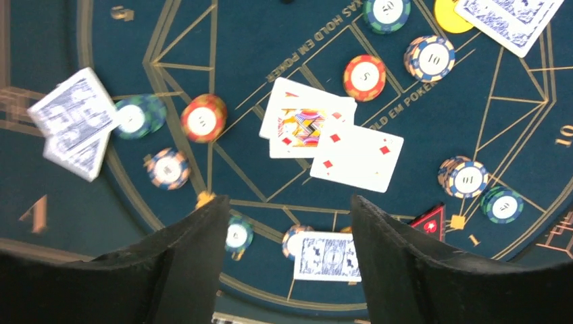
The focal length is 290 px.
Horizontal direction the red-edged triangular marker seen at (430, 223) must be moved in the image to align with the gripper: left.
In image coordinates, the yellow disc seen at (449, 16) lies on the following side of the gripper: right.
